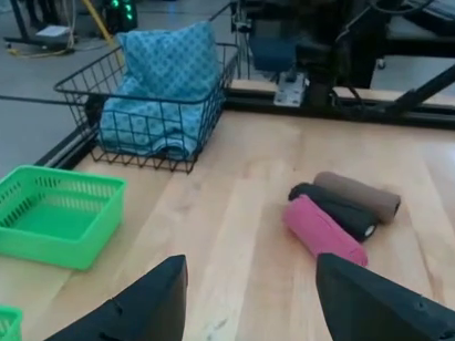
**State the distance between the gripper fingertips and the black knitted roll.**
328 mm

